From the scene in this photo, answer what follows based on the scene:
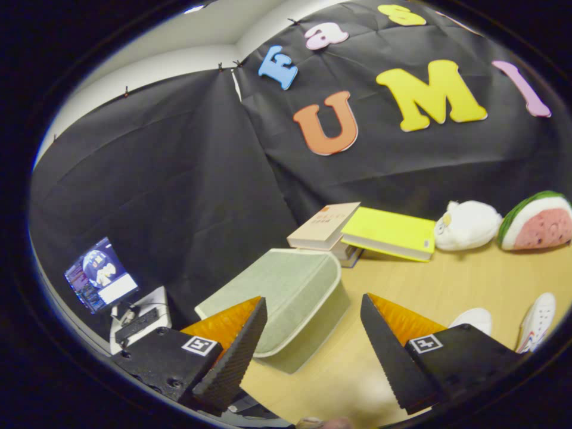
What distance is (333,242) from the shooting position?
0.518 meters

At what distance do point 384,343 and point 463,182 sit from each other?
70.9 cm

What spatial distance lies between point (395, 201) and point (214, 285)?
3.261 ft

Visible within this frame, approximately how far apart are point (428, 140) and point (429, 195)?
0.242m

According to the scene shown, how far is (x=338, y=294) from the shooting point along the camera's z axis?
0.344 metres

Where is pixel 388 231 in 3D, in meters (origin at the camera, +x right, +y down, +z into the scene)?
(0.268, 0.051, 0.452)

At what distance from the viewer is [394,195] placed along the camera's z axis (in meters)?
0.686

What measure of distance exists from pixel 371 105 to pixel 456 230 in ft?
2.001

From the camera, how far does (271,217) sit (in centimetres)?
107.4

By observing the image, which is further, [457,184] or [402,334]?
[457,184]

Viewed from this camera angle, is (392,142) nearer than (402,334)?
No

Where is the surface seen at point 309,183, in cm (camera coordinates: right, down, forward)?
(11.7, -18.3, 96.3)

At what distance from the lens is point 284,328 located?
240mm

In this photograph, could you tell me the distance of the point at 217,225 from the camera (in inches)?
37.32

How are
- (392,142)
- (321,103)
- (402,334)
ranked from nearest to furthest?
(402,334)
(392,142)
(321,103)

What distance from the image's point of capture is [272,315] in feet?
0.785

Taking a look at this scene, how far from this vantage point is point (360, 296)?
386 millimetres
